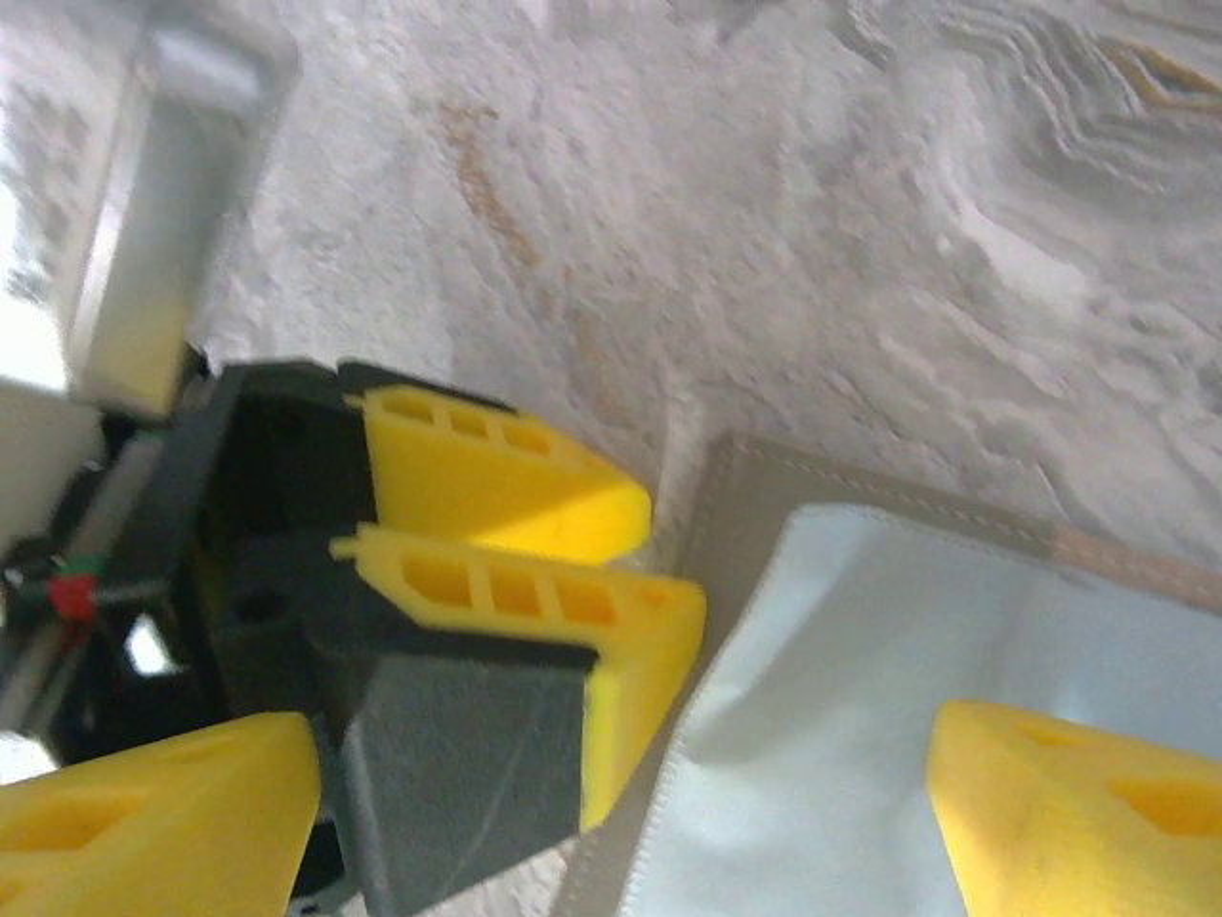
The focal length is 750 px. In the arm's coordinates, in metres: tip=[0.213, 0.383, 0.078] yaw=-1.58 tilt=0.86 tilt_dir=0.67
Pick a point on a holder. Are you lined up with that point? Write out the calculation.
Holder: at (898, 746)
Spot straight below the gripper: (760, 705)
Offset right in the image ≈ 0.020 m
Offset up in the image ≈ -0.006 m
Image right, in the arm's axes = (cos(yaw), sin(yaw)) = (cos(-1.58), sin(-1.58)) = (-0.009, -1.000)
Image up, in the arm's axes = (-sin(yaw), cos(yaw)) = (1.000, -0.009)
Move = offset right × image right + offset up × image up = 0.020 × (-0.009, -1.000) + (-0.006) × (1.000, -0.009) = (-0.006, -0.020) m
Target = tip + move = (0.213, 0.383) + (-0.006, -0.020) = (0.207, 0.363) m
Distance to move = √((-0.006)² + (-0.020)²) = 0.021 m
Lined up (within 0.02 m)? 0.021 ≥ 0.02, so no
